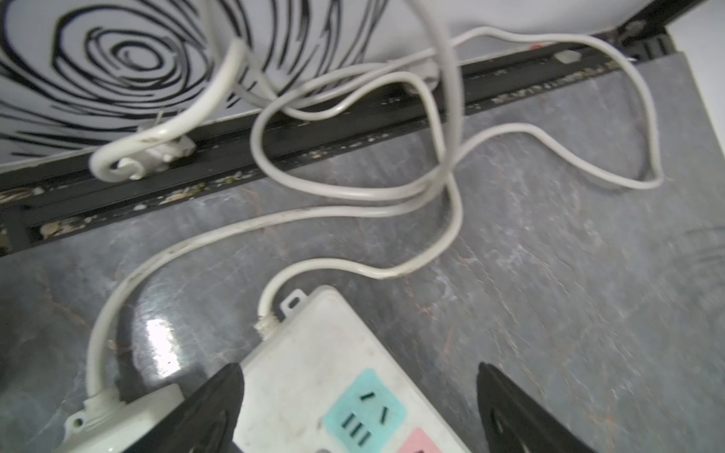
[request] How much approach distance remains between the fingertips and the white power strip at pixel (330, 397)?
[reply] About 0.7 in along the axis.
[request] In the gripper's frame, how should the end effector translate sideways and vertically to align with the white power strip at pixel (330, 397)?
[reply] Move 0.6 in left and 1.8 in down.
